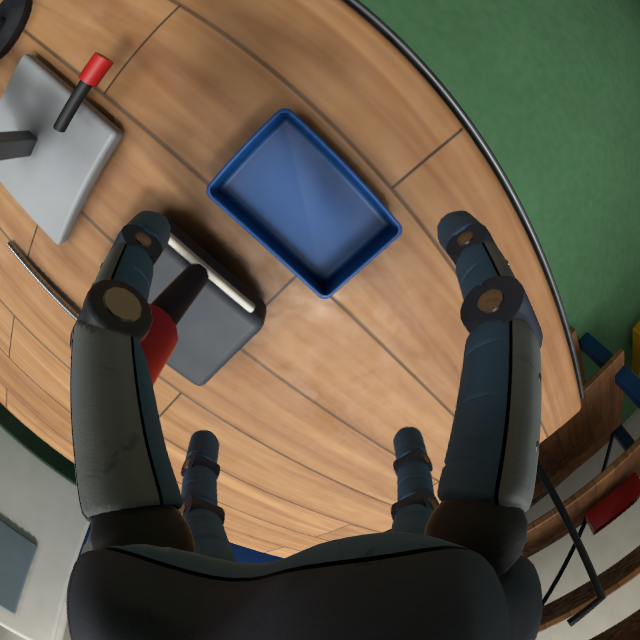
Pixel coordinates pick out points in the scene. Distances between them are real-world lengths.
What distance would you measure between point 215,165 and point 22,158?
0.825 feet

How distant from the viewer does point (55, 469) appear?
147.4 cm

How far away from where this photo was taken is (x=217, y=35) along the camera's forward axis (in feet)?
0.590

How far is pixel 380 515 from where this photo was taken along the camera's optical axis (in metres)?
0.586

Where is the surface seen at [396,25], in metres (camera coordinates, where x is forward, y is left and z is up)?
(0.721, -0.288, 1.107)

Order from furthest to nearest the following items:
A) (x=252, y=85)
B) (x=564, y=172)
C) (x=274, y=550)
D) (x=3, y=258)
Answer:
(x=564, y=172) → (x=274, y=550) → (x=3, y=258) → (x=252, y=85)

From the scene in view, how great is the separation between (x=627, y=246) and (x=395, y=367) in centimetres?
210.1

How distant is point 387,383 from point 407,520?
0.943 feet

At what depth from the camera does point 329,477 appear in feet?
1.591

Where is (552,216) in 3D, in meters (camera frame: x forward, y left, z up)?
(1.100, -1.129, 0.503)

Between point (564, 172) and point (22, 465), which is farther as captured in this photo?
point (22, 465)

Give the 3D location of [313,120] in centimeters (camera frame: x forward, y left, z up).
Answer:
(23.1, 0.6, 18.0)

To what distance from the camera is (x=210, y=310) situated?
0.263m

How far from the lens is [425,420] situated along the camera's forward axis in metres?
0.424

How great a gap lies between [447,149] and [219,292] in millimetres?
258

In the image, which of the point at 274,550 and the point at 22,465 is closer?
the point at 274,550

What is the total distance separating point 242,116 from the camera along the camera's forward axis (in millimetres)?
225

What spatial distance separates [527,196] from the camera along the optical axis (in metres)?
1.059

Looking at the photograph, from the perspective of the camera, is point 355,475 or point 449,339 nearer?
point 449,339

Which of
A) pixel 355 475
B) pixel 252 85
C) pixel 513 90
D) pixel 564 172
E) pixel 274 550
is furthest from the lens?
pixel 564 172

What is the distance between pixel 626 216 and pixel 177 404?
2.304 m

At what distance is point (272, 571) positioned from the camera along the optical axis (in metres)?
0.027

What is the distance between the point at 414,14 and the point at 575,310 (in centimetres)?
176.4
